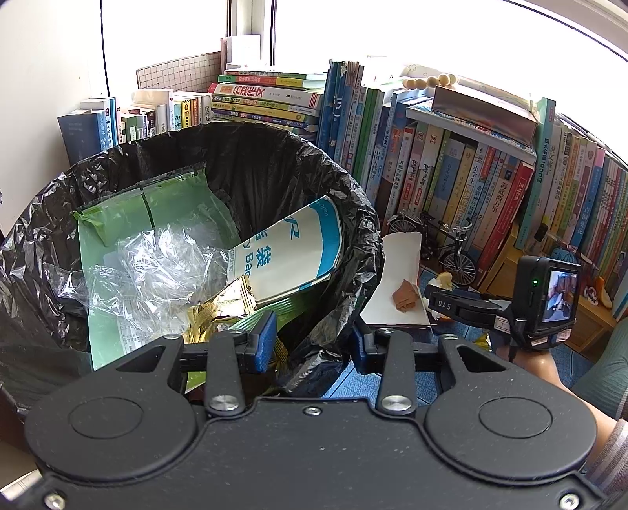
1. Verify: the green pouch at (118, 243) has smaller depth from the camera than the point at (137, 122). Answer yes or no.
Yes.
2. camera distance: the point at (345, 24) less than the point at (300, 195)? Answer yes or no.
No.
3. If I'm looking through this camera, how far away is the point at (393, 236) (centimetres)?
45.3
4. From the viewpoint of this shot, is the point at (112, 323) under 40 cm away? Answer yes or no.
Yes.
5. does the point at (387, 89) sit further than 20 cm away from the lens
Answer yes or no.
Yes.
